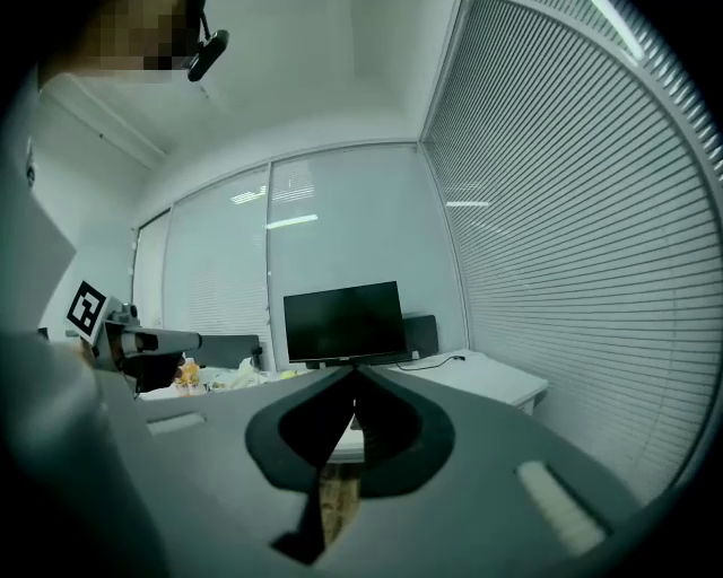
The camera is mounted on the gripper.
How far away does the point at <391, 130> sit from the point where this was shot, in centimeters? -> Approximately 107.2cm.
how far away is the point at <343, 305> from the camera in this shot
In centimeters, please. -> Approximately 82.2cm.
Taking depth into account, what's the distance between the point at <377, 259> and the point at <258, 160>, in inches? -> Approximately 49.2in.
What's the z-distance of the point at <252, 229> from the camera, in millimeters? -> Approximately 1027mm.
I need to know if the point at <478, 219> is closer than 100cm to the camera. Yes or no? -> Yes.
